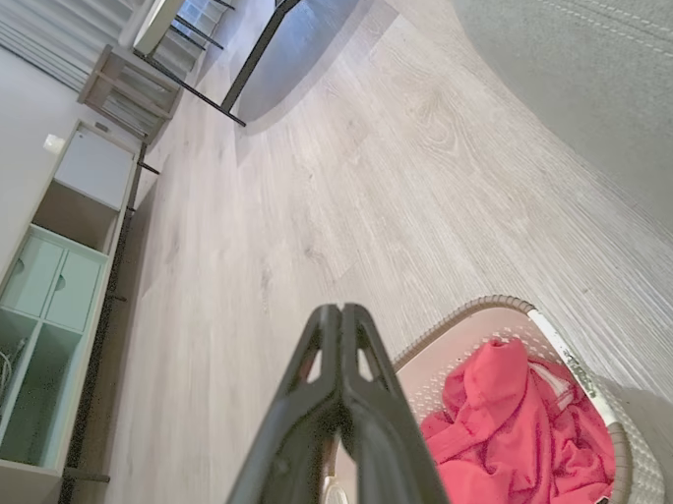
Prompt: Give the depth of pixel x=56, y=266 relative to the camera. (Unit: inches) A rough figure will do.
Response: 74 inches

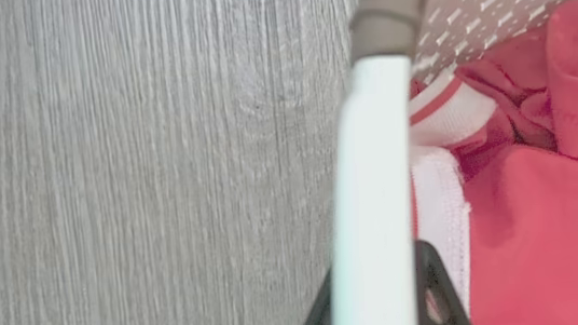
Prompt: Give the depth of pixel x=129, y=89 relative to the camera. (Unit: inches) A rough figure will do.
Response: 10 inches

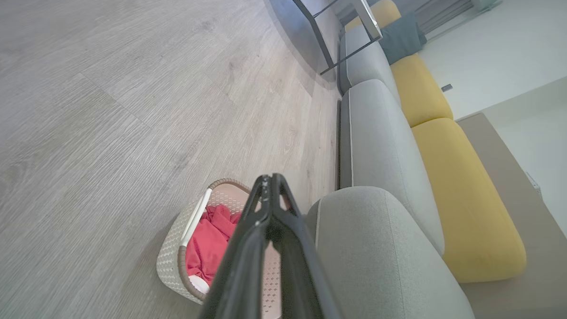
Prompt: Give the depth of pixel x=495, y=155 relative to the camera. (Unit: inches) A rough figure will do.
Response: 70 inches

